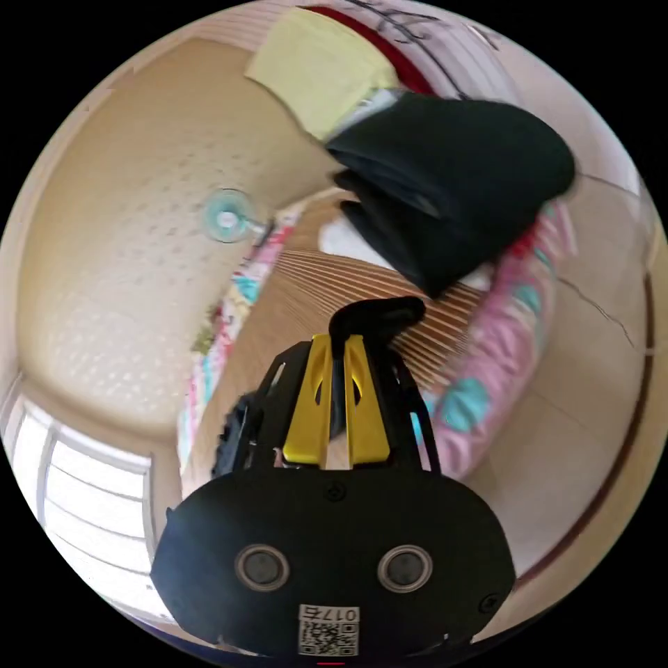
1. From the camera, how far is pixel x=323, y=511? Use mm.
~39 mm.
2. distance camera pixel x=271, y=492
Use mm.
~43 mm.
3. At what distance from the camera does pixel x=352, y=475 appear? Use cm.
~4.8 cm.
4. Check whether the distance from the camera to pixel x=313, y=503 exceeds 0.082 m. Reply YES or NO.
NO.
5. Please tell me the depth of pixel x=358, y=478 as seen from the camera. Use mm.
~47 mm.
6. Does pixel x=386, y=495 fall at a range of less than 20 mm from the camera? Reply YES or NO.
NO.
